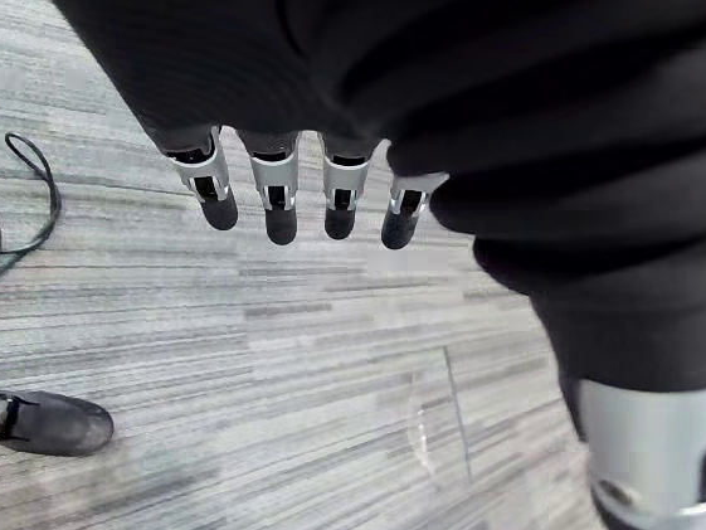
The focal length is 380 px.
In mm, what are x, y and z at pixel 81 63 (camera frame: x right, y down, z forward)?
(-381, -281, 550)

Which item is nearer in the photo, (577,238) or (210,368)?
(577,238)

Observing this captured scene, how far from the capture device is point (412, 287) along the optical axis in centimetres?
83.0

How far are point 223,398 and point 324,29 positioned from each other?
1.871ft

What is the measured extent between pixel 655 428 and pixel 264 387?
55.2 cm

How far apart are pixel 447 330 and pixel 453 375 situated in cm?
10.2

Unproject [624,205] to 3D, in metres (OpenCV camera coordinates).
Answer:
(0.047, -0.010, 0.065)

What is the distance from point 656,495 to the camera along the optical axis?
0.104 metres

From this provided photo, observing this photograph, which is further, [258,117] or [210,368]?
[210,368]

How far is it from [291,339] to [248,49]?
600mm

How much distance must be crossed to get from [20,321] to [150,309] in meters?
0.134

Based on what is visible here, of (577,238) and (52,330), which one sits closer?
(577,238)

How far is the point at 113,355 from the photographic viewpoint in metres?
0.483

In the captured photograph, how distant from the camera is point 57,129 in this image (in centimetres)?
51.3

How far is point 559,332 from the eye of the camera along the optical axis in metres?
0.099

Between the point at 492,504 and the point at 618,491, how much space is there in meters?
0.869

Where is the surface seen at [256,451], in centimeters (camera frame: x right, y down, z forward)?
(-14.2, 27.5, 54.9)

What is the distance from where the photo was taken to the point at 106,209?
0.522 m

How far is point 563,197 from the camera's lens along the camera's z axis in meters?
0.071

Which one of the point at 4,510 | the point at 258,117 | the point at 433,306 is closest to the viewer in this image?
the point at 258,117

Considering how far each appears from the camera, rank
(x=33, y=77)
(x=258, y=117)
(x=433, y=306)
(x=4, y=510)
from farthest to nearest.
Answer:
1. (x=433, y=306)
2. (x=33, y=77)
3. (x=4, y=510)
4. (x=258, y=117)

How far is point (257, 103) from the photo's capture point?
67mm

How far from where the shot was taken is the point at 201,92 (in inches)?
2.57
